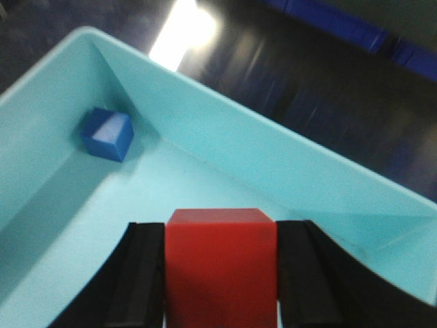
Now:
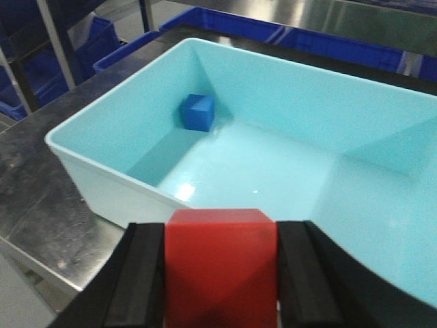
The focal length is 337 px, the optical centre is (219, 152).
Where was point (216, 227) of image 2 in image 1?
moved
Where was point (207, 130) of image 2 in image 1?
[120, 159]
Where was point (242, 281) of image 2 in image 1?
moved
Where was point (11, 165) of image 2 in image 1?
out of view
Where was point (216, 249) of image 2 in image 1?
moved
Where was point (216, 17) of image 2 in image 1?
out of view
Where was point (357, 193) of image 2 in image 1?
hidden
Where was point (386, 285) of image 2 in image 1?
on the gripper
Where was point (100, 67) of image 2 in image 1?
out of view
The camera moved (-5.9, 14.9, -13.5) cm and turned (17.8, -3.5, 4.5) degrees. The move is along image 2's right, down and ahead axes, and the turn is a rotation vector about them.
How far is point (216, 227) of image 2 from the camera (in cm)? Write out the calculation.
In image 1: it moved, so can't triangulate
Estimated depth: about 9.9 cm
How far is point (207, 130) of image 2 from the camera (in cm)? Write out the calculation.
In image 1: (120, 159)
Lens distortion: small
With the camera's turn undone = (120, 159) rotated by (-17.8, 3.5, -4.5) degrees = (142, 274)
Parallax in y = 274 - 130 = 144 px
Pixels from centre = 274 - 152 = 122 px
Depth = (focal length * move down - pixels from centre * move ahead) / parallax = (337 * 14.9 - 122 * (-13.5)) / 144 = (5021.3 - (-1647)) / 144 = 6668.3 / 144 = 46.3 cm
